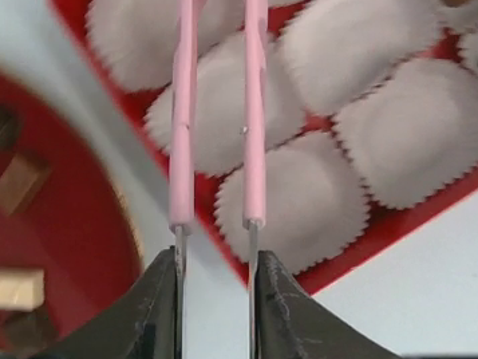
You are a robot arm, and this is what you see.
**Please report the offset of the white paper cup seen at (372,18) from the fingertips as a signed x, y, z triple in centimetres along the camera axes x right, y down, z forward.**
(8.4, -11.6, 14.0)

